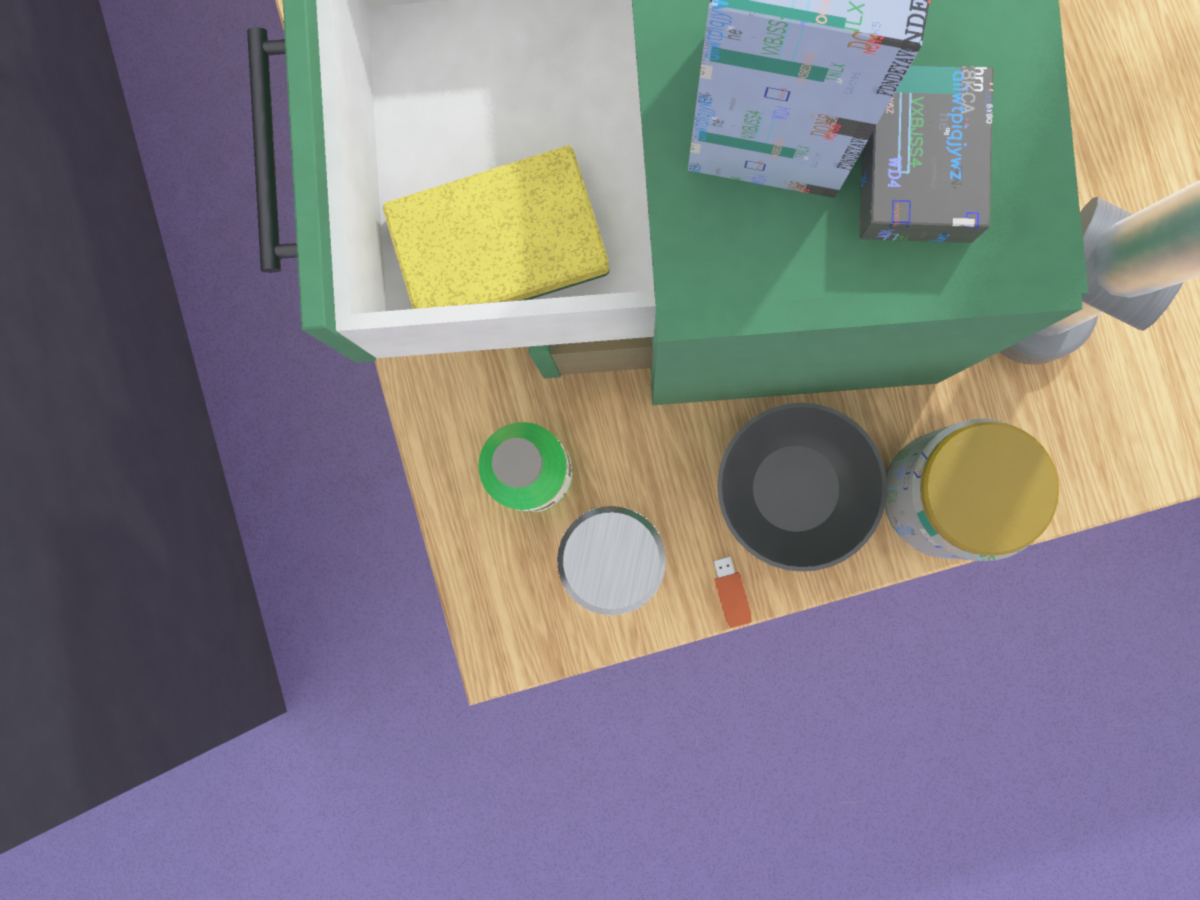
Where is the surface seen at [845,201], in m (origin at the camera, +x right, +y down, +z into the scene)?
(0.116, -0.118, 0.615)

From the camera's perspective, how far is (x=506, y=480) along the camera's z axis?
0.788 m

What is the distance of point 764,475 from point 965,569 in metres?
0.815

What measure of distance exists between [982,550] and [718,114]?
364mm

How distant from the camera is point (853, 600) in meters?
1.628

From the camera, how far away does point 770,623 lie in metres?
1.630

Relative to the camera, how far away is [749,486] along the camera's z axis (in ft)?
2.945

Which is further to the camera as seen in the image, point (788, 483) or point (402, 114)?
point (788, 483)

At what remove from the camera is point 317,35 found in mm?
667

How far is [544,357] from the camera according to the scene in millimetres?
794

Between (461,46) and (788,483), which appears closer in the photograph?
(461,46)

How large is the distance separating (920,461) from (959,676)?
90.0 cm

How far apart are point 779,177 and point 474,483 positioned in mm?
385

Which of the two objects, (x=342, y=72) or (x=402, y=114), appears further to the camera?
(x=402, y=114)

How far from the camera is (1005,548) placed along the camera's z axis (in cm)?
77.6

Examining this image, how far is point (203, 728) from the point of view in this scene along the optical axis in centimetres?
134.6

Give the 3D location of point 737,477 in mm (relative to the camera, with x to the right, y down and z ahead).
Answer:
(94, 19, 890)
